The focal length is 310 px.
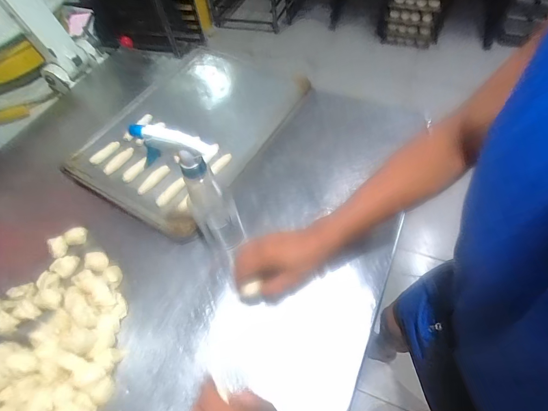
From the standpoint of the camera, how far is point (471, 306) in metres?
0.314

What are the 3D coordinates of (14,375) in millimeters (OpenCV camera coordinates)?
(-325, 213, 387)

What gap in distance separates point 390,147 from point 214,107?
0.388 metres

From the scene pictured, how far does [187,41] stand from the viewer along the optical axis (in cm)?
204.1

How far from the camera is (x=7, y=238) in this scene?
56.4 centimetres

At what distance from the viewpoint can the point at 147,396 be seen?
1.356ft

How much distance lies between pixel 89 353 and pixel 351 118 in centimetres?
61.3

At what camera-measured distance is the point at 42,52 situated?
75.1 centimetres

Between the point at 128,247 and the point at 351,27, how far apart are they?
2.276m

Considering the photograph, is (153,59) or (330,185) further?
(153,59)

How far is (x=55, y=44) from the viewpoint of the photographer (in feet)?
2.430

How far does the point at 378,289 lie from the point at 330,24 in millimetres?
2296

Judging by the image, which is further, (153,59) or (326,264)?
(153,59)

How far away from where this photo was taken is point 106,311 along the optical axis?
444 millimetres

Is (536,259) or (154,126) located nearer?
(536,259)

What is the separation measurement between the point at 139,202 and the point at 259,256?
274 millimetres

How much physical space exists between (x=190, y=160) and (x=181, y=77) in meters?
0.471

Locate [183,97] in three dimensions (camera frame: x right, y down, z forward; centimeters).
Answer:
(-20.6, -24.5, 70.9)

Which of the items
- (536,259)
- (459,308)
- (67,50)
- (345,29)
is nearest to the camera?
(536,259)

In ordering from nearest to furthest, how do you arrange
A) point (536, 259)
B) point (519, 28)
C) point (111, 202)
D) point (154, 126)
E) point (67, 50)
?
point (536, 259)
point (111, 202)
point (154, 126)
point (67, 50)
point (519, 28)

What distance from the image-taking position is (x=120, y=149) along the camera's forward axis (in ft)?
2.073

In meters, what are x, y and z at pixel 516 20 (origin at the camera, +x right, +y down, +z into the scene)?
(1.414, -1.079, 1.817)

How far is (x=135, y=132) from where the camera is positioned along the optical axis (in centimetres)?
33.9
